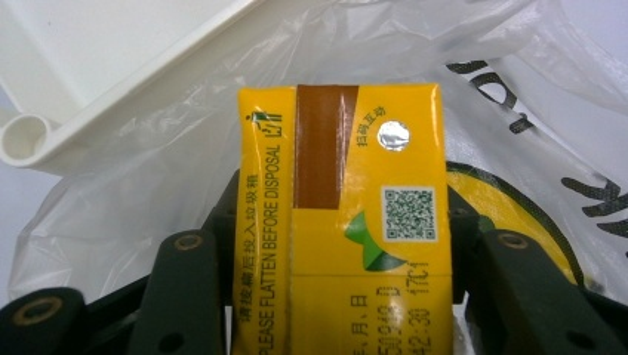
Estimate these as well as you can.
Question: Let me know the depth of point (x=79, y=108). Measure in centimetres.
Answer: 19.7 centimetres

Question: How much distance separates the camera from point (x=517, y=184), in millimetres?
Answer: 173 millimetres

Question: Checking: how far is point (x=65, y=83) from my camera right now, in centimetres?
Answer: 20.0 centimetres

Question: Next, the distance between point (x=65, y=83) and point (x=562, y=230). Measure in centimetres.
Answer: 29.9 centimetres

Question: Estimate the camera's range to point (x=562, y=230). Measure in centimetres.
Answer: 16.5 centimetres

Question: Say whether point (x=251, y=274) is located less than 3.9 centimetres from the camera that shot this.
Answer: nope

